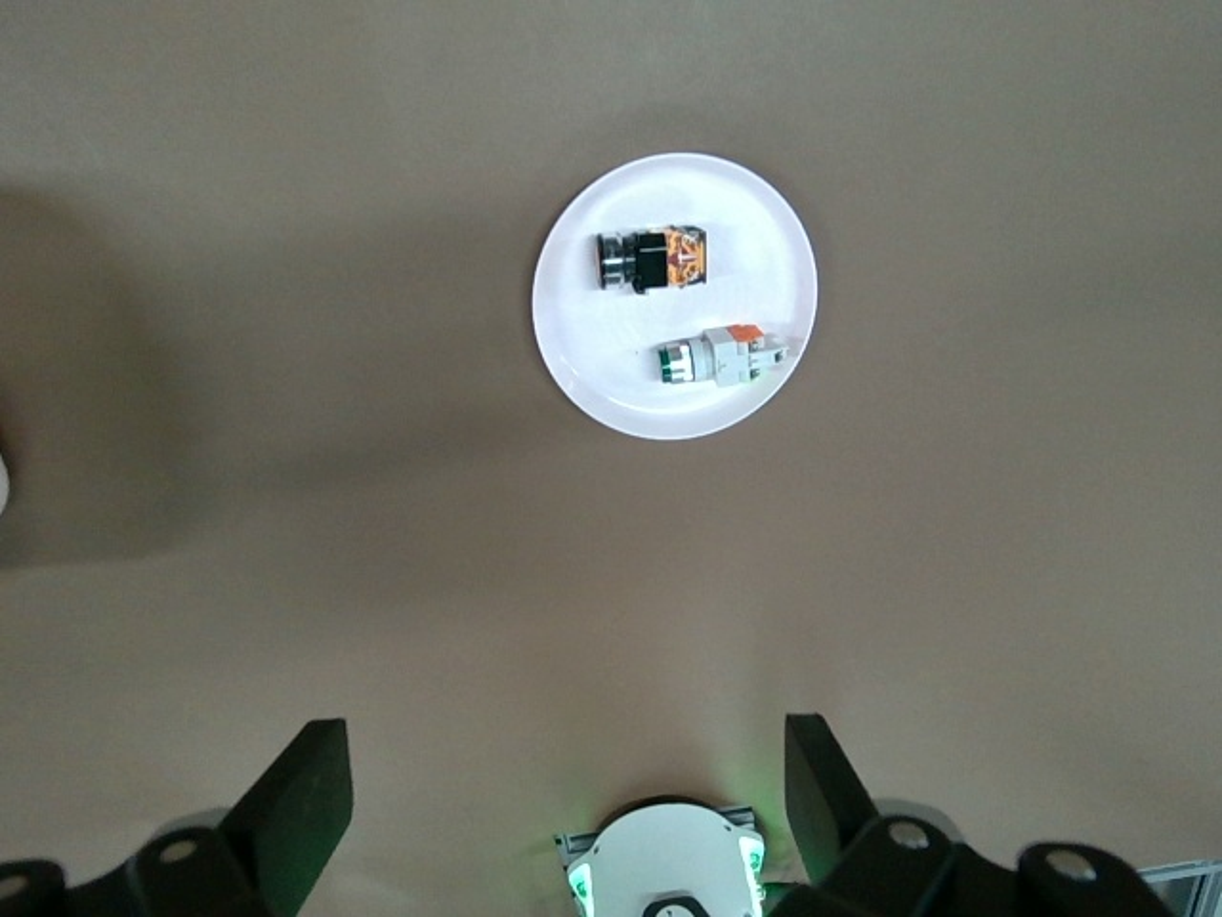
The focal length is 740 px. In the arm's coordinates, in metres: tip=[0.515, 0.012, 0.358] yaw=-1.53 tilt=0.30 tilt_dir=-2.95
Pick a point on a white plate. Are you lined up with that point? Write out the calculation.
White plate: pixel (600, 335)
Spot straight below the gripper: (566, 337)
Error right in the image ≈ 0.023 m
Error up in the image ≈ 0.000 m
Image right, in the arm's axes = (cos(yaw), sin(yaw)) = (cos(-1.53), sin(-1.53)) = (0.041, -0.999)
Image up, in the arm's axes = (-sin(yaw), cos(yaw)) = (0.999, 0.041)
Move = error right × image right + error up × image up = 0.023 × (0.041, -0.999) + 0.000 × (0.999, 0.041) = (0.001, -0.023) m
Goal = tip + move = (0.515, 0.012) + (0.001, -0.023) = (0.516, -0.011) m
Length of the move = √(0.001² + (-0.023)²) = 0.023 m
Lined up (within 0.02 m)? 0.023 ≥ 0.02, so no
